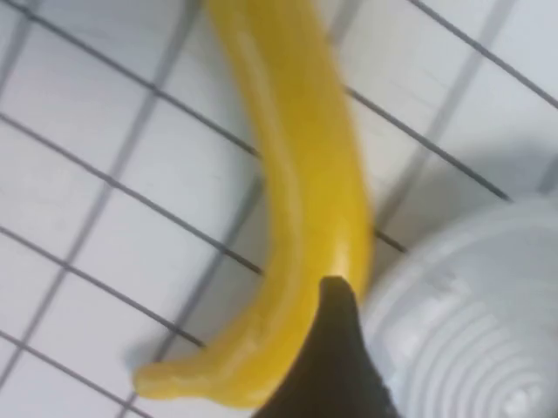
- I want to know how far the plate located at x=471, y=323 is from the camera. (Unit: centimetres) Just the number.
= 21.9
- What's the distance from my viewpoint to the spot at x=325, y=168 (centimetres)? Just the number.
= 17.5
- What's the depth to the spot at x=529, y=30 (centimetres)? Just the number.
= 20.2
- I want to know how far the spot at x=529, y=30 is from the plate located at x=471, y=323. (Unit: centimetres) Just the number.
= 11.7
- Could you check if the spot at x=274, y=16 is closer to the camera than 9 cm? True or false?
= False
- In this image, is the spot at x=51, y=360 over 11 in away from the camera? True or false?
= False
